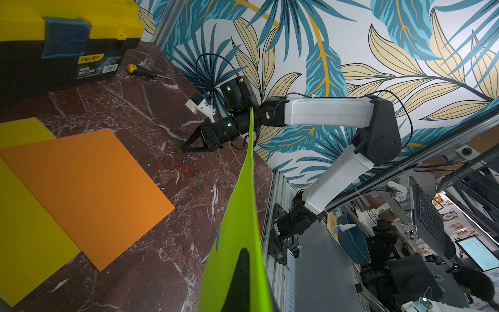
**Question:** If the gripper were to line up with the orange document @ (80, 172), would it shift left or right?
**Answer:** left

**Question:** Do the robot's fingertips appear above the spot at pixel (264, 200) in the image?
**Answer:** no

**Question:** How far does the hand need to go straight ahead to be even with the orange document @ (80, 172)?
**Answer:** around 0.187 meters

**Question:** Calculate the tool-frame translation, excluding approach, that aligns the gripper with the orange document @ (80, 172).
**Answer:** left by 0.283 meters and down by 0.069 meters

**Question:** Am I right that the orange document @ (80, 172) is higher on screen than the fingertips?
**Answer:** yes

